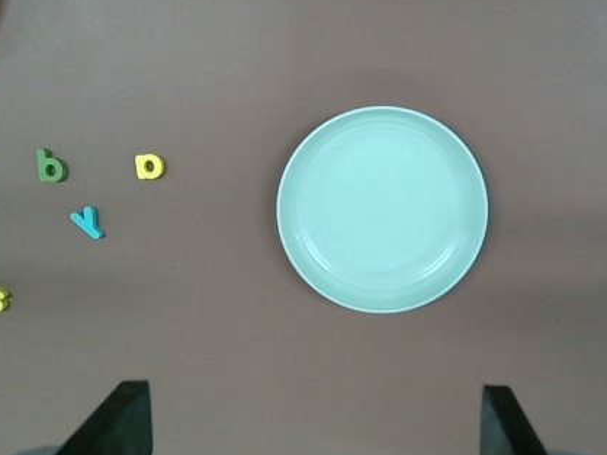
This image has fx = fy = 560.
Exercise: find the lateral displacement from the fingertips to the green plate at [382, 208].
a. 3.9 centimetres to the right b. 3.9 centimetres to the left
a. 3.9 centimetres to the right
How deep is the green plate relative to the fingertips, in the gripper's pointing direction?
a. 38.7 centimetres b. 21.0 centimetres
a. 38.7 centimetres
